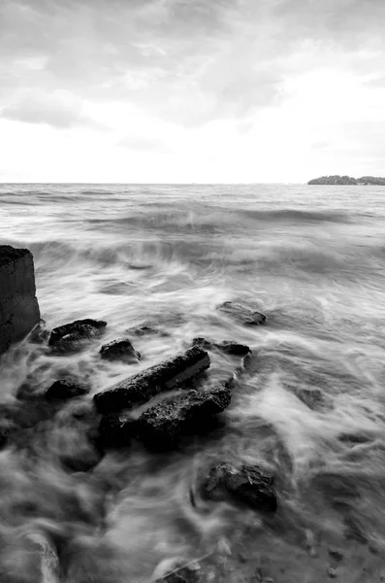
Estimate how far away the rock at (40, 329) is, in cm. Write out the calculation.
Edges: (45, 321), (30, 342)
Physical span: about 28.3 cm
Apparent span = sqrt((45 - 30)^2 + (342 - 321)^2) = 26 px
Focal length: about 380 px
Distance = focal length * physical span / apparent span = 380 * 28.3 / 26 = 413.6 cm
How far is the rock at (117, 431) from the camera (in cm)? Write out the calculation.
Edges: (98, 431), (135, 431)
Physical span: about 24.9 cm
Apparent span = 135 - 98 = 37 px
Distance = focal length * physical span / apparent span = 380 * 24.9 / 37 = 255.7 cm
